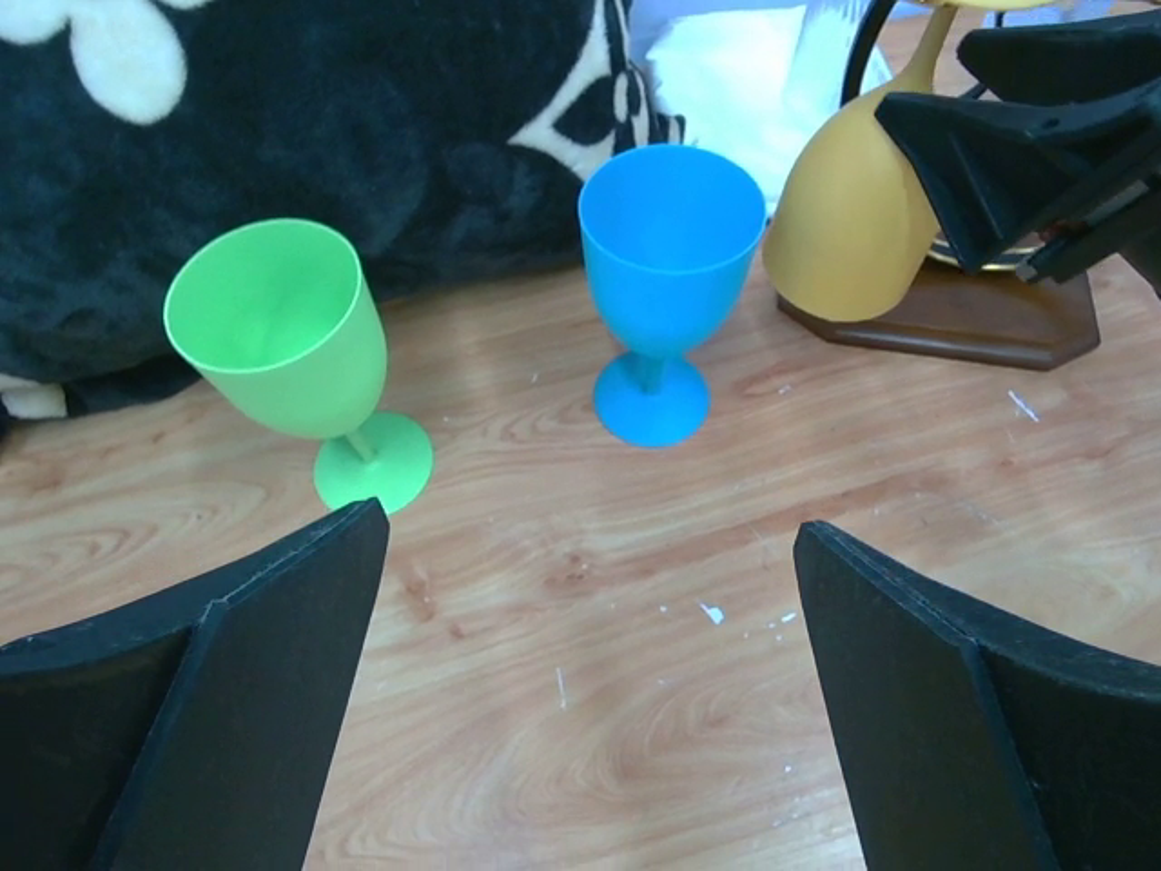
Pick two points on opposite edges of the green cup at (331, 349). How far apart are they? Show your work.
Physical span: about 7.3 cm
Edges: (258, 421), (375, 307)
Span in pixels = sqrt((375 - 258)^2 + (421 - 307)^2) = 163 px
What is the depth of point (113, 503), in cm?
43.5
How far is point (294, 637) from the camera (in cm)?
10.8
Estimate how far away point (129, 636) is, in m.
0.078
